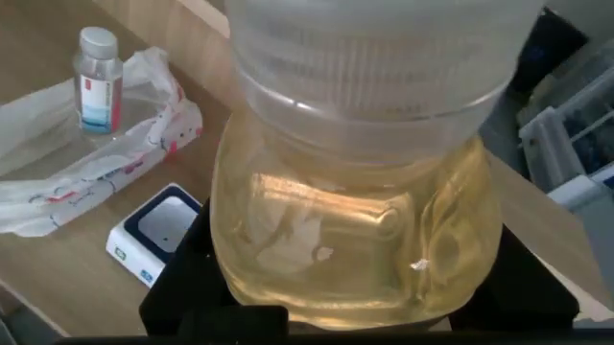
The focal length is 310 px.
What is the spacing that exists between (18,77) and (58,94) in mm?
111

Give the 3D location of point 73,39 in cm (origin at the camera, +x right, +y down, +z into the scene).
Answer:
(-45.8, -25.8, 61.3)

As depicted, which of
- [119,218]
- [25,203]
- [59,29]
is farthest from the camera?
[59,29]

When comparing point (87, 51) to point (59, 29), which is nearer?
point (87, 51)

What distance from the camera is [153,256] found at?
0.389 m

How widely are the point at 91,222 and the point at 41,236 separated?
0.054 metres

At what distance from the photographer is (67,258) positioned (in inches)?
15.51

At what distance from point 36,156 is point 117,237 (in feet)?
0.623

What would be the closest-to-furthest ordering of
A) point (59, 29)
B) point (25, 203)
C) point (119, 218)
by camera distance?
point (25, 203) < point (119, 218) < point (59, 29)

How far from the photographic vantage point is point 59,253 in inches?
15.50

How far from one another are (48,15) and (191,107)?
37.9cm

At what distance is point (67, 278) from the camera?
1.254 feet

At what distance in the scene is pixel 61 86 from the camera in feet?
1.590

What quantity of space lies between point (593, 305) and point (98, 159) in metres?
0.672

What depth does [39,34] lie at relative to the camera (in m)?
0.585

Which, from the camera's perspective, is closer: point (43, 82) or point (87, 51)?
point (87, 51)

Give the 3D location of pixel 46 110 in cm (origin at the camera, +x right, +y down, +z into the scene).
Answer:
(-37.8, -8.7, 45.3)

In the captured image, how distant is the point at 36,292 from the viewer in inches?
14.21

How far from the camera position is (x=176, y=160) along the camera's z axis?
557 millimetres

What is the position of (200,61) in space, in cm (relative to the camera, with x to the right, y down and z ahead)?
(-22.3, -23.2, 66.6)

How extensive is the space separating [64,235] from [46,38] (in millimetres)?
416

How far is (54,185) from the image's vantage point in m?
0.375
